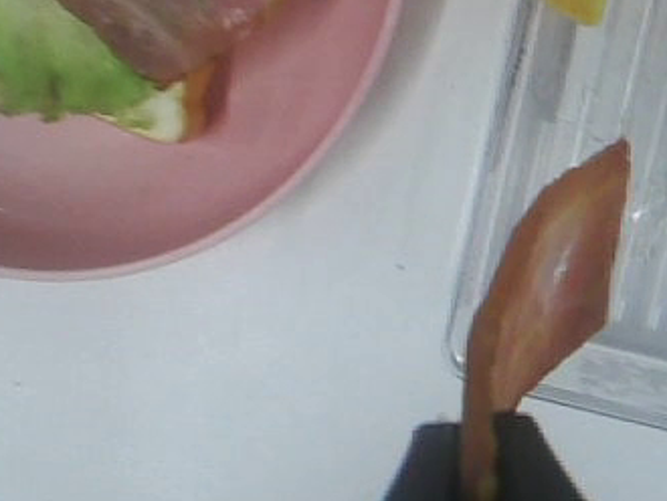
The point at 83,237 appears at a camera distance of 30.3cm.
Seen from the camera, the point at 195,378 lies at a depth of 32.3cm.
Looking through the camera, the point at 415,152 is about 30.2cm away.
